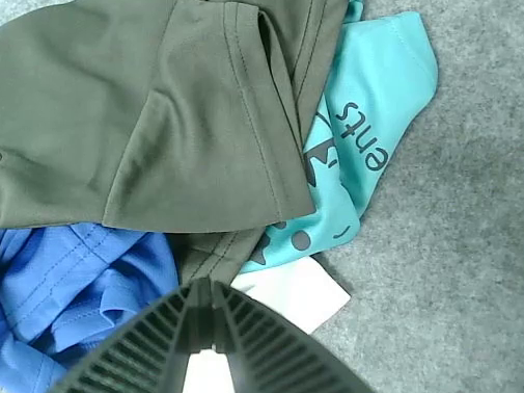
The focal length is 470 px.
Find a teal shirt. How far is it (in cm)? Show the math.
Location: (365, 128)
Endpoints: (308, 255), (405, 12)
Size in pixels = sqrt((405 - 308)^2 + (255 - 12)^2) = 262 px
Real size: about 14.3 cm
Distance = focal length * real size / size in pixels = 470 * 14.3 / 262 = 25.7 cm
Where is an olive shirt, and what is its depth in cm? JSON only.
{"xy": [115, 107], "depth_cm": 24.8}
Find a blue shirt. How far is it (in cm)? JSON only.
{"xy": [34, 294], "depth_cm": 22.8}
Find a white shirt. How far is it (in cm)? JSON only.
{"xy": [288, 294], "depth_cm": 25.7}
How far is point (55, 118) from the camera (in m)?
0.24
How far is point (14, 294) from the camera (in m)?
0.23
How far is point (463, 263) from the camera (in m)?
0.26
